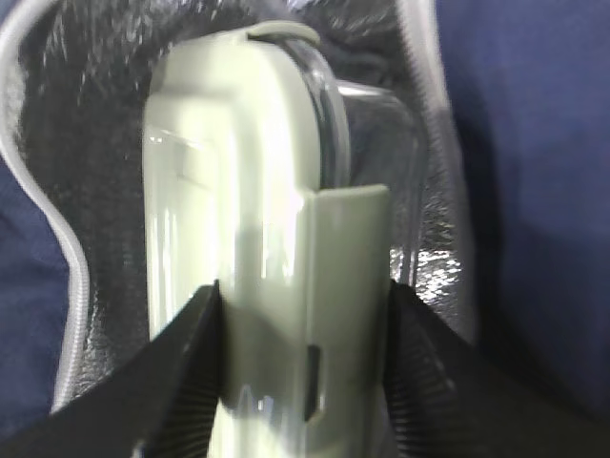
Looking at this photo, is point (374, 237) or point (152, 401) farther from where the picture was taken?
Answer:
point (374, 237)
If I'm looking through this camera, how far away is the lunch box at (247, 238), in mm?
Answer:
97 mm
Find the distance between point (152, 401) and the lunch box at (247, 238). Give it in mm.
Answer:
37 mm
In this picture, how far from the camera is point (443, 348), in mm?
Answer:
84 mm
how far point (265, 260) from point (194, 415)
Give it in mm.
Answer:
31 mm
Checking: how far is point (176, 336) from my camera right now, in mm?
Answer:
89 mm
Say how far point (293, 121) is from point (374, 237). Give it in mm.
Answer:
29 mm
